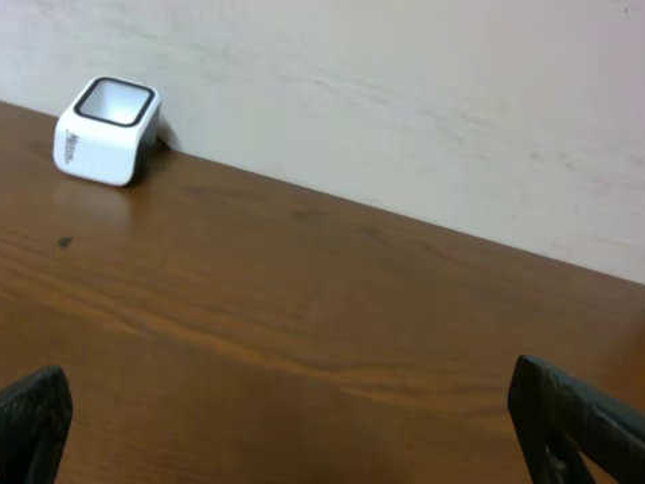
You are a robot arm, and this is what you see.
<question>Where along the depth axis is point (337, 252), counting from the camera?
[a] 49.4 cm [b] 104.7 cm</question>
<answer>a</answer>
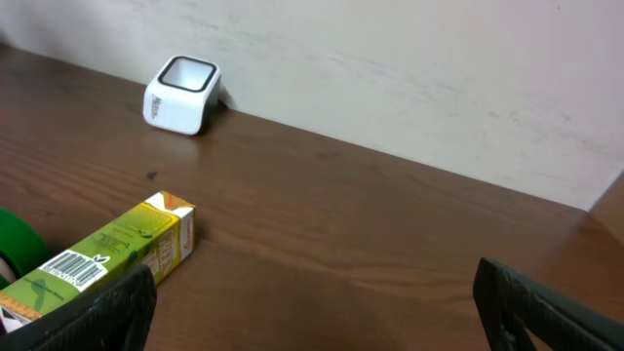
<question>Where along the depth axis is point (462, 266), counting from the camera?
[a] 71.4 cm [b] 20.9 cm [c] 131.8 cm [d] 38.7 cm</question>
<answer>d</answer>
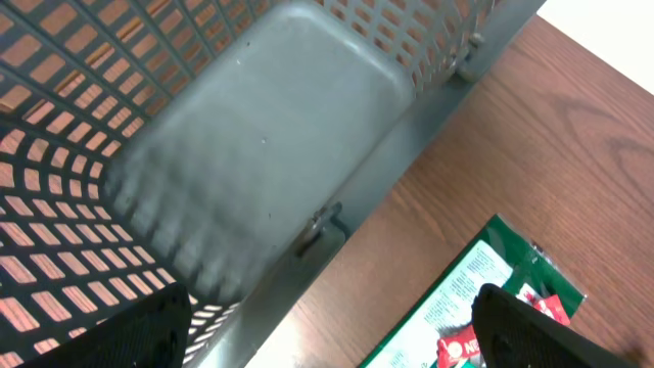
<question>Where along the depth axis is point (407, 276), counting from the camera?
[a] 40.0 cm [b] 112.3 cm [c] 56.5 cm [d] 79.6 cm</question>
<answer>a</answer>
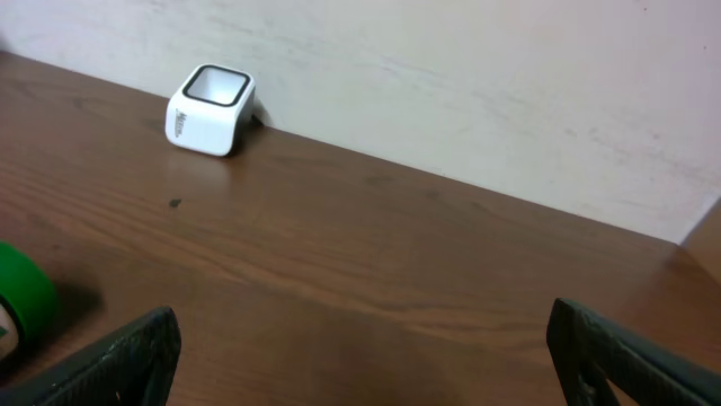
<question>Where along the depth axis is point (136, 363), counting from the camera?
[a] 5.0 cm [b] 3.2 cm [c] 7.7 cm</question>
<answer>c</answer>
